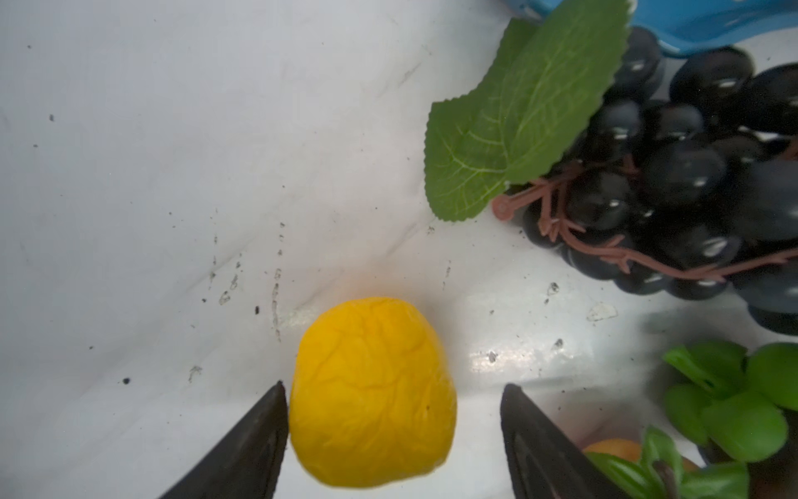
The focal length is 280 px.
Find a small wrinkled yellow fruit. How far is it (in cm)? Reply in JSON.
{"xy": [372, 413], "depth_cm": 7.6}
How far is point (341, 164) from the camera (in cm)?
11.7
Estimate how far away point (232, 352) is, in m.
0.124
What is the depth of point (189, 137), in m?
0.117
